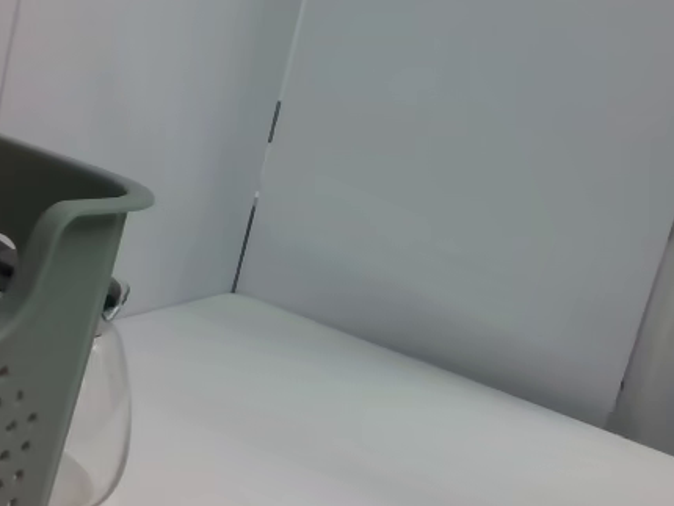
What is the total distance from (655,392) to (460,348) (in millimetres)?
188

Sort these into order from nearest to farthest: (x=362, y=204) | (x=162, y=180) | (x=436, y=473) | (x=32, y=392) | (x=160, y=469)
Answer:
(x=32, y=392) < (x=160, y=469) < (x=436, y=473) < (x=162, y=180) < (x=362, y=204)

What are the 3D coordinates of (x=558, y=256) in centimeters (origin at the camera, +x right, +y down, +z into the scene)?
(21.2, 0.3, 92.5)

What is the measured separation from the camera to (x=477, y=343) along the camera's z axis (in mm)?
954

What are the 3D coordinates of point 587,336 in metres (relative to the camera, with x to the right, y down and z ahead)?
(0.237, 0.079, 0.923)

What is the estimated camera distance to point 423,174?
0.958 m

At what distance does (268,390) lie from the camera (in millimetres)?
763

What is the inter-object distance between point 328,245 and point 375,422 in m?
0.278

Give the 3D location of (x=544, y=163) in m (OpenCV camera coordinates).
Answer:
(0.199, -0.086, 0.923)

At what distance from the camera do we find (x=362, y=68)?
968mm

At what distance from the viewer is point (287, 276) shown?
1011 millimetres

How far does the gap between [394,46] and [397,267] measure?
224 millimetres

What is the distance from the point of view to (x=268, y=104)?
38.29 inches

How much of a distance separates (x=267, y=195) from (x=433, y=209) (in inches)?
7.07

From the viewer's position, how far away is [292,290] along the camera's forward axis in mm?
1010

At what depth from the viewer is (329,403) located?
30.51 inches

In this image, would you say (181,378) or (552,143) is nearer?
(181,378)

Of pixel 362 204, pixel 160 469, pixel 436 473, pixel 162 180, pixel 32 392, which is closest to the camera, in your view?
pixel 32 392

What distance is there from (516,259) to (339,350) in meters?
0.194

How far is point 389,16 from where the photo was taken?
3.137 ft

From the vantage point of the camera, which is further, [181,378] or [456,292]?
[456,292]

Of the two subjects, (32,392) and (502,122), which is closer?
(32,392)

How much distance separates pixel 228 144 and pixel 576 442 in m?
0.420
